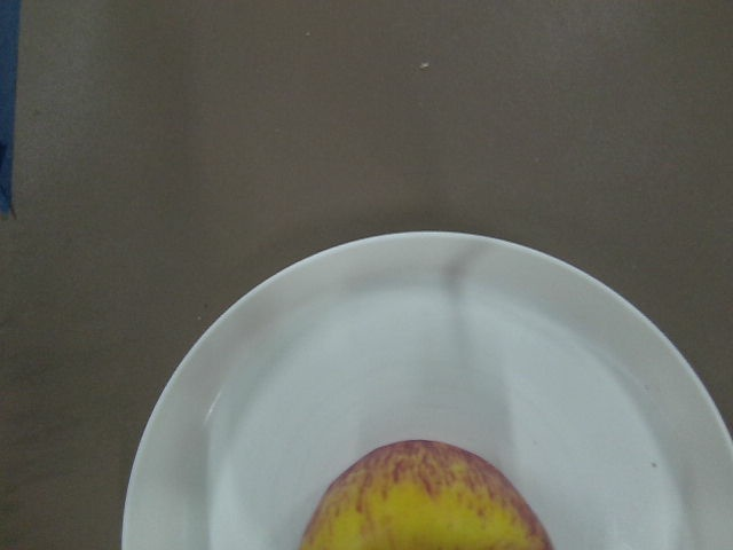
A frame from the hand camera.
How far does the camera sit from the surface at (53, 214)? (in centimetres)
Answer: 19.6 centimetres
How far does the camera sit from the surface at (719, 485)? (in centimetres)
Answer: 15.4 centimetres
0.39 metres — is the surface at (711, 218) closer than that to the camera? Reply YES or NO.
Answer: YES
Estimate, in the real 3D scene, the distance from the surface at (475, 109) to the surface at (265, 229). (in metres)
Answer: 0.087 metres
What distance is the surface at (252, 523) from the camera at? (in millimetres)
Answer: 171 millimetres
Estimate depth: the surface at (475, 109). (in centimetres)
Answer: 19.1 centimetres
